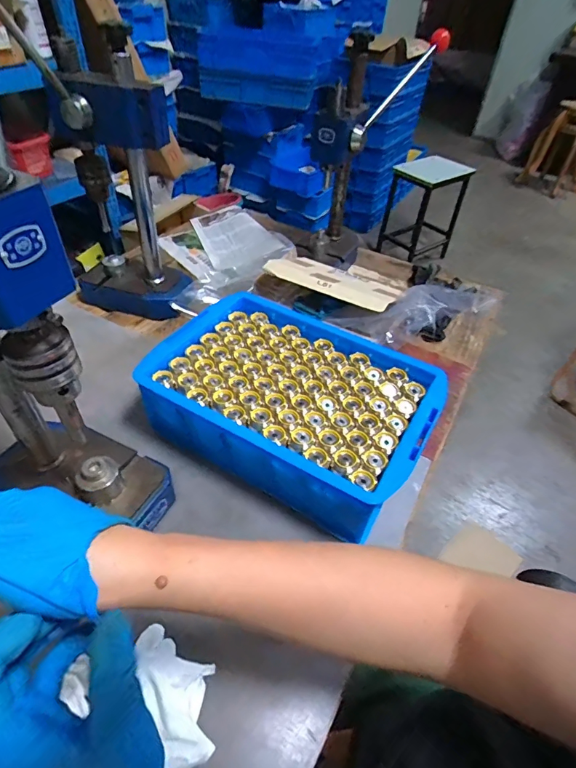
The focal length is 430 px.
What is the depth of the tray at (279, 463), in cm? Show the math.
Edge pixels: (162, 340), (407, 481)
Physical size ≈ 38.5 cm
Size in the image = √((407 − 162)² + (481 − 340)²) = 283 px
Distance from the camera = focal length × physical size / size in the image = 430 × 38.5 / 283 = 58.5 cm
